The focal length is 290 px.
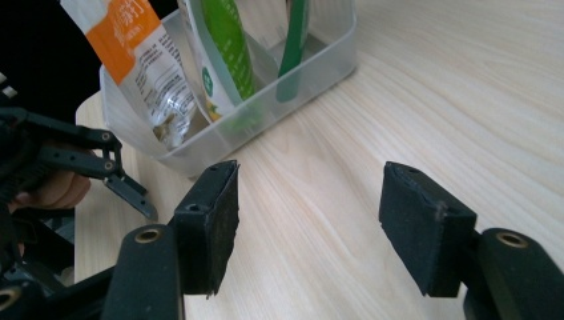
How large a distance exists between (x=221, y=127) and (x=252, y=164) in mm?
48

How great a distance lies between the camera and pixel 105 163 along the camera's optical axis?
0.20 m

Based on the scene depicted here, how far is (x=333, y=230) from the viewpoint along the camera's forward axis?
0.703 ft

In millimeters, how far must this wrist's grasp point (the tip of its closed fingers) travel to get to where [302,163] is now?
146

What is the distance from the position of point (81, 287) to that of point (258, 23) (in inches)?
13.64

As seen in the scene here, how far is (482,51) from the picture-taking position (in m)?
0.26

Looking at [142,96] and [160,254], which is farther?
[142,96]

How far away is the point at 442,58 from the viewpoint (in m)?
0.27

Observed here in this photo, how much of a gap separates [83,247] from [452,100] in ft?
1.24

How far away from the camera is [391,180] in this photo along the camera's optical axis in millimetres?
94

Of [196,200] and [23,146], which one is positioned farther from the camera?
[23,146]

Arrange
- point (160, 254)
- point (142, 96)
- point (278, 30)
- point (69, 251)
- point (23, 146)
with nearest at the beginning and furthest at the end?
point (160, 254) < point (23, 146) < point (142, 96) < point (278, 30) < point (69, 251)

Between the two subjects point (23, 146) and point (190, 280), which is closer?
point (190, 280)

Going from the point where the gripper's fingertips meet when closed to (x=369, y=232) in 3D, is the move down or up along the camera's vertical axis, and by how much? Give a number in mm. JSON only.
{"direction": "down", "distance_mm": 45}

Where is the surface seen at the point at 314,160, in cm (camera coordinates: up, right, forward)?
(-0.1, 2.9, 25.5)

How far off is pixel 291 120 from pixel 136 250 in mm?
241

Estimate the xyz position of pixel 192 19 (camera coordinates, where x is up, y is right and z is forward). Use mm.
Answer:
(108, -69, 222)

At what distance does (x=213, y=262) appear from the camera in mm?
73

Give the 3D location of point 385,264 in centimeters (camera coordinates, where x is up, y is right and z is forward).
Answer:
(-6.9, 6.8, 18.9)

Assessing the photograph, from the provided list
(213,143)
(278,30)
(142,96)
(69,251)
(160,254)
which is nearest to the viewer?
(160,254)

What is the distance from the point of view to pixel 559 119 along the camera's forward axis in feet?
0.66

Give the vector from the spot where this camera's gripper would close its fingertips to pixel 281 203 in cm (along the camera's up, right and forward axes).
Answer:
(-3.0, -0.9, 13.1)

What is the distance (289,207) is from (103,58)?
16.9 centimetres

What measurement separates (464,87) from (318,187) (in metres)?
0.15

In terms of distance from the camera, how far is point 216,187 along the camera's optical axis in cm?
8.3

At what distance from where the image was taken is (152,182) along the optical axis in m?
0.32

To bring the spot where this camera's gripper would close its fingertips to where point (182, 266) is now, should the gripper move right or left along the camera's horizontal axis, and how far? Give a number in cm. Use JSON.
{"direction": "left", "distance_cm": 3.3}
